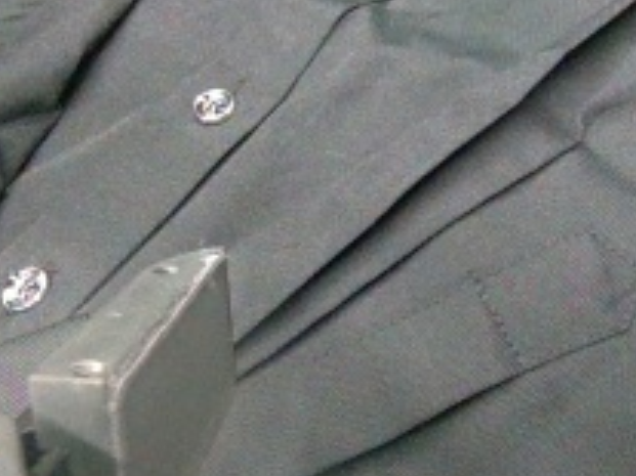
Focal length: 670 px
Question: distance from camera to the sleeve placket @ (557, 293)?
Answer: Depth: 13.0 centimetres.

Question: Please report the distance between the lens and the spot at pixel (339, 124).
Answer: Close to 16.7 centimetres.

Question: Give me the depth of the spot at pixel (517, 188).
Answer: 14.5 centimetres.

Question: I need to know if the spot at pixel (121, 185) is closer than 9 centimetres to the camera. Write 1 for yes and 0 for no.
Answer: 0

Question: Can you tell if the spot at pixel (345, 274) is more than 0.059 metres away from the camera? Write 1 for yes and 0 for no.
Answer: 1

